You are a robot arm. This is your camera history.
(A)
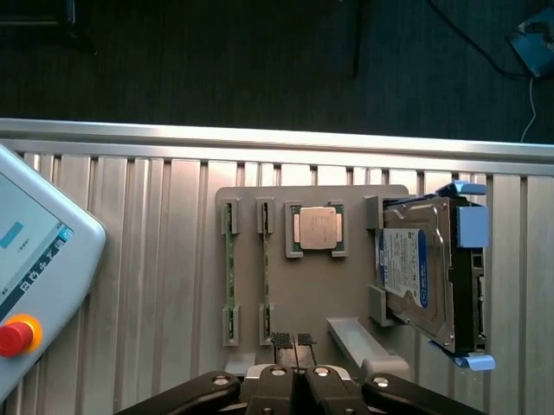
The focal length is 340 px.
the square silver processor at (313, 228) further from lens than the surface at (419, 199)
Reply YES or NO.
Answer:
YES
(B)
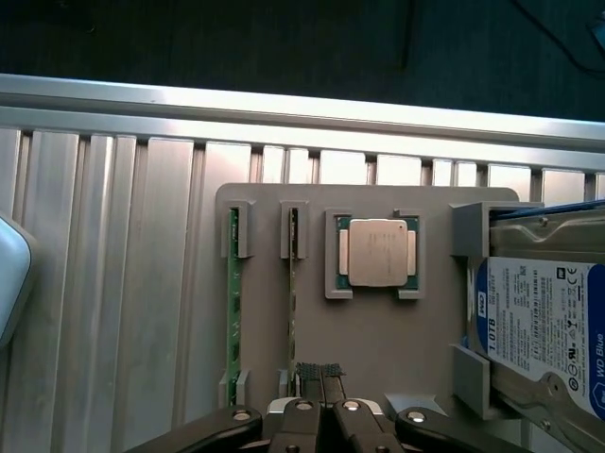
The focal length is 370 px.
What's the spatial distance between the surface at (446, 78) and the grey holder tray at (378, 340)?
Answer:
44.3in
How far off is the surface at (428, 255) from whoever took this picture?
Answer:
9.9in
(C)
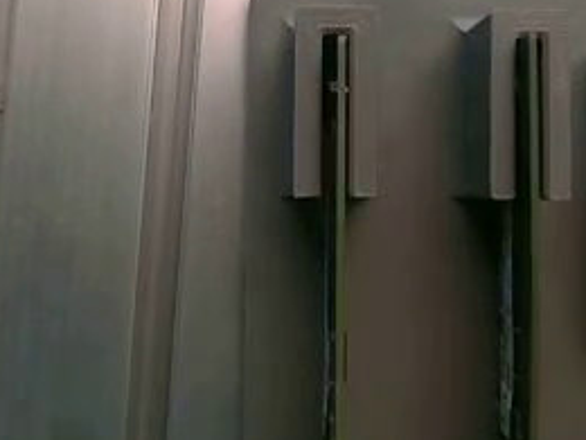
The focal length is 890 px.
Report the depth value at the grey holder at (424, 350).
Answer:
7.3in
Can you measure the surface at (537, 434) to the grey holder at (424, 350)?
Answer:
1.1in
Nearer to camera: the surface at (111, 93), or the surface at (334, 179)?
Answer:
the surface at (334, 179)
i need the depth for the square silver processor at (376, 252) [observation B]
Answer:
9.3in
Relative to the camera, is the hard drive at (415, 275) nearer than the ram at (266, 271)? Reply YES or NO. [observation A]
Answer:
YES
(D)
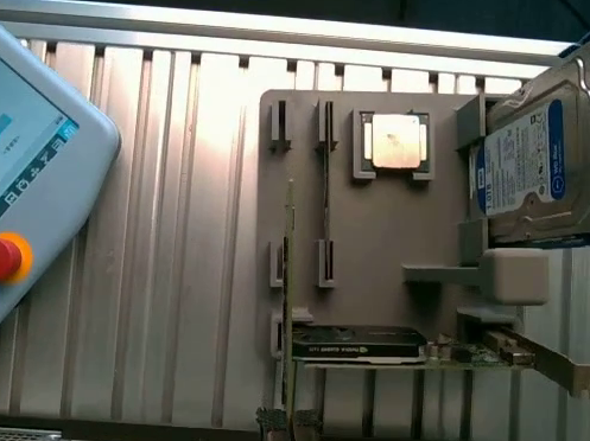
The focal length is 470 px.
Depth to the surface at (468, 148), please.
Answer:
15.2in
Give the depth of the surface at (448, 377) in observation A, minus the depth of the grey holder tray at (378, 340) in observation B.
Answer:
4.9in
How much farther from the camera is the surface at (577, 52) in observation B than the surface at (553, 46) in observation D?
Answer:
30.1in
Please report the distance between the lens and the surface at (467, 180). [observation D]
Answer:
15.4in
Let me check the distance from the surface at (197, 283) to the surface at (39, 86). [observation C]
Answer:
2.1in
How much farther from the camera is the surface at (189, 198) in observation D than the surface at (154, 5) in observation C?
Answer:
7.2in
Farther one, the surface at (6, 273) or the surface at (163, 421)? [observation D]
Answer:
the surface at (163, 421)
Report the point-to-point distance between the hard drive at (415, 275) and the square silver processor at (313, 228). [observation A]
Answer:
4.5in
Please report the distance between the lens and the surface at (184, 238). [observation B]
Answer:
10.1in
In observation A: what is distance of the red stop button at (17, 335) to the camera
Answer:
11.9in
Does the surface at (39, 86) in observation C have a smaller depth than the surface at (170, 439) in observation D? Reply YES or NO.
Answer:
YES
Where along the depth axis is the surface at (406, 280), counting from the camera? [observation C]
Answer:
7.3in
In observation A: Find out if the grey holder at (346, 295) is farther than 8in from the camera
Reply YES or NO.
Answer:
YES
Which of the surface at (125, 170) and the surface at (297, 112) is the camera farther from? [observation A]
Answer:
the surface at (297, 112)
